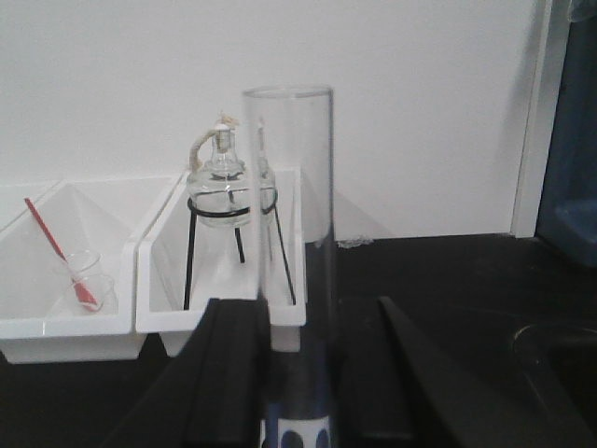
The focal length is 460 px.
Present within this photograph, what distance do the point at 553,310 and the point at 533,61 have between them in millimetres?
279

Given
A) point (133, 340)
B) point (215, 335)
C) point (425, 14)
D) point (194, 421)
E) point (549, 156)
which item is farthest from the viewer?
point (549, 156)

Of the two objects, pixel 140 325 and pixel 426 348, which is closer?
pixel 426 348

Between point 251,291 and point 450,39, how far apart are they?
36.6 cm

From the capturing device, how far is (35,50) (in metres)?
0.531

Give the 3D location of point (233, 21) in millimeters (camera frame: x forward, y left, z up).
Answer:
(516, 73, 209)

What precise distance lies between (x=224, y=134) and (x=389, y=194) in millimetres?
256

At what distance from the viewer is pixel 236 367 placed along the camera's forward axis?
87 millimetres

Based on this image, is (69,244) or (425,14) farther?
(69,244)

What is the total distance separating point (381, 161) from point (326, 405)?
508 millimetres

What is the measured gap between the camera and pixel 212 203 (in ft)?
1.480

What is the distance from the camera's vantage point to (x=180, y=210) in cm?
51.6

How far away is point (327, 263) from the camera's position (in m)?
0.105

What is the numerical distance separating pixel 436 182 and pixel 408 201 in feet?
0.140

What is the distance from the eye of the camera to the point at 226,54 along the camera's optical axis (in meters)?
0.532

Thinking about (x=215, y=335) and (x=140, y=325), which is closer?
(x=215, y=335)

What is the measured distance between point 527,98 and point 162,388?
22.81 inches

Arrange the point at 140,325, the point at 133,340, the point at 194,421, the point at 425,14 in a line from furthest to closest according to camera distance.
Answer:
the point at 425,14, the point at 133,340, the point at 140,325, the point at 194,421

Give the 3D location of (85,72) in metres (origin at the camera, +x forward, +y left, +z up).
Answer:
(0.542, 0.249, 0.159)

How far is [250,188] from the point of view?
1.490ft

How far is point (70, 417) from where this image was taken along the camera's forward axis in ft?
1.312

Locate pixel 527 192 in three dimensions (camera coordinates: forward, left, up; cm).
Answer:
(59.4, -29.1, 2.0)

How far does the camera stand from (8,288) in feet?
1.515
